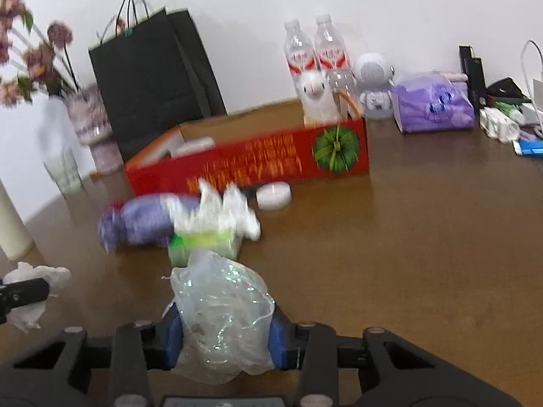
1. Is it untrue that the white round lid is not right of the white robot toy?
No.
2. When packing a bag, which of the white round lid or the purple tissue pack is the less bulky item to fit in?
The white round lid.
3. Is it a mistake to try to cover the purple tissue pack with a cloth cut exactly to the outline of the white round lid?
Yes.
4. If a horizontal line sweeps down the photo from its top edge, which would it touch first, the white robot toy or the white round lid?
The white robot toy.
5. Coming at the purple tissue pack from the same side as the white round lid: is that the left or right in the camera image?
Left.
